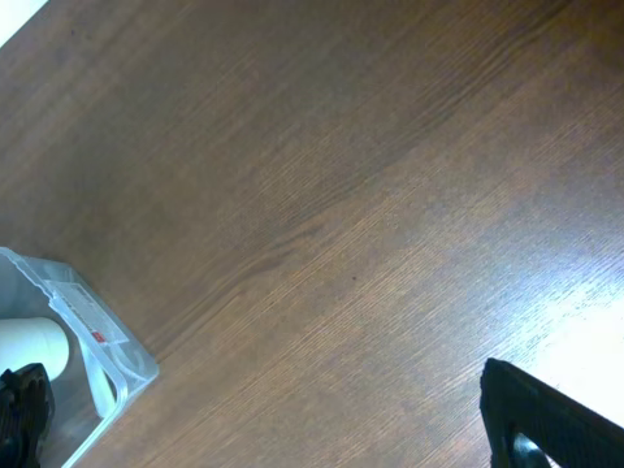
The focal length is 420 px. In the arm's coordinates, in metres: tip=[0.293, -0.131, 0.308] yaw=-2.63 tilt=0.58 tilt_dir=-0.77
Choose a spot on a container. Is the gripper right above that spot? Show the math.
Container: at (14, 286)
Spot straight below the gripper: (317, 309)
Offset right in the image: about -0.307 m
Offset up in the image: about 0.019 m
Image right, in the arm's axes = (cos(yaw), sin(yaw)) = (cos(-2.63), sin(-2.63)) = (-0.872, -0.490)
Image up, in the arm's axes = (-sin(yaw), cos(yaw)) = (0.490, -0.872)
Move = offset right * image right + offset up * image up = -0.307 * (-0.872, -0.490) + 0.019 * (0.490, -0.872) = (0.277, 0.134) m
Goal = tip + move = (0.293, -0.131) + (0.277, 0.134) = (0.570, 0.003) m
Length of the move = sqrt(0.277^2 + 0.134^2) = 0.308 m
Lined up (within 0.02 m)? 0.308 >= 0.02, so no
